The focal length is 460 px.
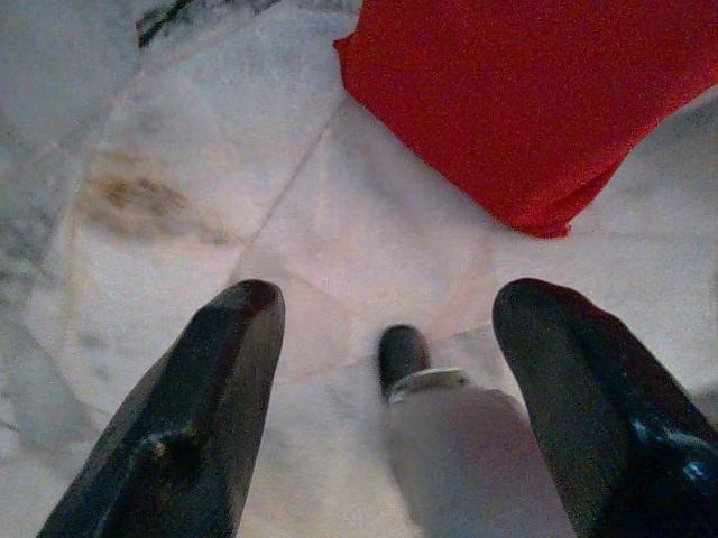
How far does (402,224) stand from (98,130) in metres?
0.447

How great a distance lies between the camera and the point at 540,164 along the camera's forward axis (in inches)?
19.24

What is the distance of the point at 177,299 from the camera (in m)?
0.633

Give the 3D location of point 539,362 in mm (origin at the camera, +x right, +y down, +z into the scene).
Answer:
(34, 18, 84)

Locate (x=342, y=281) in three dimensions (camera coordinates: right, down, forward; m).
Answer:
(-0.025, 0.022, 0.627)

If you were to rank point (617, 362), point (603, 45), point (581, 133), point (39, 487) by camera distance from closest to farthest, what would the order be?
point (617, 362)
point (603, 45)
point (581, 133)
point (39, 487)

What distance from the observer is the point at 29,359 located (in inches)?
25.33

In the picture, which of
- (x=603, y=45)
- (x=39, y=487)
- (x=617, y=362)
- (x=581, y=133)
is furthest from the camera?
(x=39, y=487)

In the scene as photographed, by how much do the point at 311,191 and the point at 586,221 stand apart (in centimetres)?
38.7

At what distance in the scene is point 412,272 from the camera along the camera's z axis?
0.626 metres

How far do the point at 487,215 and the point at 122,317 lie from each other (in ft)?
1.755

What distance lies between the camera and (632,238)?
2.055ft

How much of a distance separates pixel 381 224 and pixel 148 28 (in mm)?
425

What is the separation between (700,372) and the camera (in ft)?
2.040

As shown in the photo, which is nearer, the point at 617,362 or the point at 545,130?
the point at 617,362

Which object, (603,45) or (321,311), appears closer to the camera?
(603,45)

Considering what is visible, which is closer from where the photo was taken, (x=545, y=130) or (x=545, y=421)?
(x=545, y=421)

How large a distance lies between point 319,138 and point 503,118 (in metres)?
0.262

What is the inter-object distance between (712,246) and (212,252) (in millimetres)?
701

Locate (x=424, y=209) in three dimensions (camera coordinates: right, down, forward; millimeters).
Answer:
(88, -79, 621)

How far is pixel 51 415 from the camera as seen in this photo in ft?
2.074

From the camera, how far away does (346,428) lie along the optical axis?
632 mm

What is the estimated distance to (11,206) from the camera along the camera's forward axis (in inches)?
25.09
